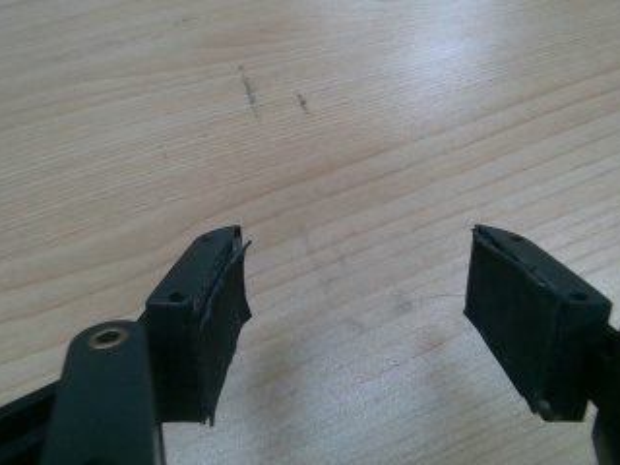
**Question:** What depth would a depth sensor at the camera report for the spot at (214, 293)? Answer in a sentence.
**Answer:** The distance between the lens and the spot at (214, 293) is 78mm.

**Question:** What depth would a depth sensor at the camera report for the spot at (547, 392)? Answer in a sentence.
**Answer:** The distance between the lens and the spot at (547, 392) is 73mm.

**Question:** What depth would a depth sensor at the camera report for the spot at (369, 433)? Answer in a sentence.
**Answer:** The distance between the lens and the spot at (369, 433) is 113mm.

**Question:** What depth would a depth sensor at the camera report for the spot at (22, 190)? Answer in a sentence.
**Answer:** The distance between the lens and the spot at (22, 190) is 174mm.

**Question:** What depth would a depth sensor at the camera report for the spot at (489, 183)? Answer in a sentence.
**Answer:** The distance between the lens and the spot at (489, 183) is 154mm.

